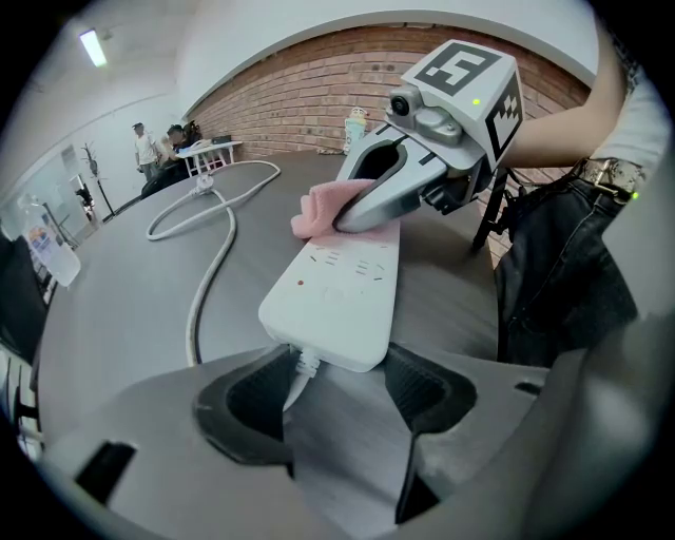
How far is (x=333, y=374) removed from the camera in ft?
0.326

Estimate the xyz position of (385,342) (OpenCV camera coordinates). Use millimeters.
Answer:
(33, 53, 104)

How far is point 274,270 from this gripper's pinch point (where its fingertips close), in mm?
100

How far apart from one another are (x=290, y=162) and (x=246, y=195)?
1.022 ft

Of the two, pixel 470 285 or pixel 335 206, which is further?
pixel 470 285

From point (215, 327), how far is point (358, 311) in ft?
0.380

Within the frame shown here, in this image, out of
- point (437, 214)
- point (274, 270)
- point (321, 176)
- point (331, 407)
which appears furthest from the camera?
point (321, 176)

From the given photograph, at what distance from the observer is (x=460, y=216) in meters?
0.317

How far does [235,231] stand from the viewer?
194 mm

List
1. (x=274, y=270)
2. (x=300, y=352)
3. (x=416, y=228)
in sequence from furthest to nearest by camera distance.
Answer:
(x=416, y=228) > (x=274, y=270) > (x=300, y=352)

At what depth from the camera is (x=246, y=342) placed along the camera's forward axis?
0.105m

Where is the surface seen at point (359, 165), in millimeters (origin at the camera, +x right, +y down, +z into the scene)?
(19, -98, 136)

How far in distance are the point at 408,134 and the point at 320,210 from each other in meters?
0.102

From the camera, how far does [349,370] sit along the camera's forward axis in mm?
102

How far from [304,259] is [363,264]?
0.048m

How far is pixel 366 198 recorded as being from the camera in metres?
0.124

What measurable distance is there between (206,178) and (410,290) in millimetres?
433

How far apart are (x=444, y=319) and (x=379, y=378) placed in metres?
0.087

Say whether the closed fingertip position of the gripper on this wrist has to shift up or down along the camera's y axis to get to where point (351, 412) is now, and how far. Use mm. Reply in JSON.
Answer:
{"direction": "down", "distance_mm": 41}

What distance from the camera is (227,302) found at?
0.410 ft

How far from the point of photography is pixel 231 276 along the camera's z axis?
144 millimetres

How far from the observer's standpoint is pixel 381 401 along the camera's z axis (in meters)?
0.089

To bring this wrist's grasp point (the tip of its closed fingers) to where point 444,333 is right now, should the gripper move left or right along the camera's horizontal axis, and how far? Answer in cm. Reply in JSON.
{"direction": "right", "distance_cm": 8.9}

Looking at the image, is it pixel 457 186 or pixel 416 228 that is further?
pixel 416 228

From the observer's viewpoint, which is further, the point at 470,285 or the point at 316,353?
the point at 470,285

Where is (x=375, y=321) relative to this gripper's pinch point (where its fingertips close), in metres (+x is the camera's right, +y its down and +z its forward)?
(0.016, -0.019, -0.012)

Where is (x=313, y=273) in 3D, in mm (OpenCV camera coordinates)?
(-19, 5, 118)
